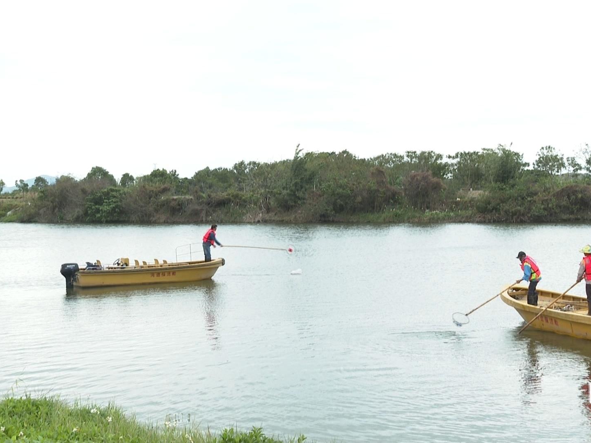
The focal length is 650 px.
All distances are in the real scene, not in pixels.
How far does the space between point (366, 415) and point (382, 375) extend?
6.93 feet

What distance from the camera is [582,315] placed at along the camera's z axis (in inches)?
547

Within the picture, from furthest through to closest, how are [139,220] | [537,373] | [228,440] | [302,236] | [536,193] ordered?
[139,220] → [536,193] → [302,236] → [537,373] → [228,440]

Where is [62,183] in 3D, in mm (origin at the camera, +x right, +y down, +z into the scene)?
(-26172, -4330, 74965)

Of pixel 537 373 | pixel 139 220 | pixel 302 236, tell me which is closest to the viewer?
pixel 537 373

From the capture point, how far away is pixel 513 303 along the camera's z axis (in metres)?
15.7

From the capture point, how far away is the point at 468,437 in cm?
913

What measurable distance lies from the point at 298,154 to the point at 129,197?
62.7ft

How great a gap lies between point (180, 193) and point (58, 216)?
13.5 metres

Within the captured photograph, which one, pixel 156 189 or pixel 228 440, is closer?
pixel 228 440

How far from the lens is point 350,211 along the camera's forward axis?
65.2 meters

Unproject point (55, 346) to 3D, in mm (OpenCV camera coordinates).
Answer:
(-5444, 2850, 15122)

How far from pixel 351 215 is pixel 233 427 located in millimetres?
56359

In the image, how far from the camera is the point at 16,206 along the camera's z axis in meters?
79.8

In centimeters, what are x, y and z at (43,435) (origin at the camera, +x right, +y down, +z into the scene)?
(-277, 236, 733)

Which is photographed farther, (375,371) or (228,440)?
(375,371)

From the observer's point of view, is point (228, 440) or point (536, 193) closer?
point (228, 440)

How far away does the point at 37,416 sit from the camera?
28.3 feet

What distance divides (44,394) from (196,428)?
3.31 meters

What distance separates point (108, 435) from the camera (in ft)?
25.1

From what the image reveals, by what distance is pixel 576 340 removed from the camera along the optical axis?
46.5ft

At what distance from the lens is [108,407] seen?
9649 mm

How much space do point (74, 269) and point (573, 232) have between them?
35061mm
